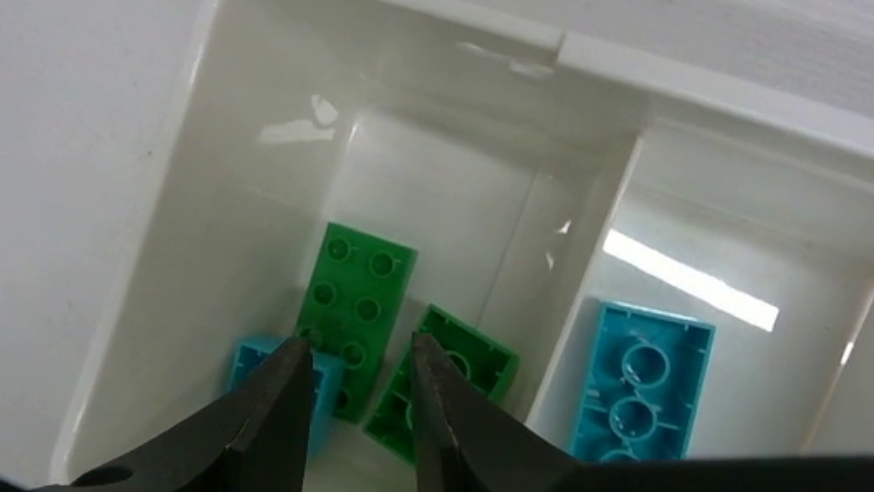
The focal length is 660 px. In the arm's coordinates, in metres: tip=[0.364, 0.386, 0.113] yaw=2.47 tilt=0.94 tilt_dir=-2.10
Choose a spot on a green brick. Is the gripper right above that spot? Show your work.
Green brick: at (363, 272)
Going straight down, the gripper lands at: (415, 332)
Offset right in the image ≈ -0.015 m
Offset up in the image ≈ 0.021 m
Image right, in the arm's axes = (cos(yaw), sin(yaw)) = (cos(2.47), sin(2.47)) = (-0.783, 0.622)
Image up, in the arm's axes = (-sin(yaw), cos(yaw)) = (-0.622, -0.783)
Move = offset right × image right + offset up × image up = -0.015 × (-0.783, 0.622) + 0.021 × (-0.622, -0.783) = (-0.001, -0.026) m
Goal = tip + move = (0.364, 0.386) + (-0.001, -0.026) = (0.363, 0.360) m
Distance to move = √((-0.001)² + (-0.026)²) = 0.026 m
Lined up (within 0.02 m)? 0.026 ≥ 0.02, so no
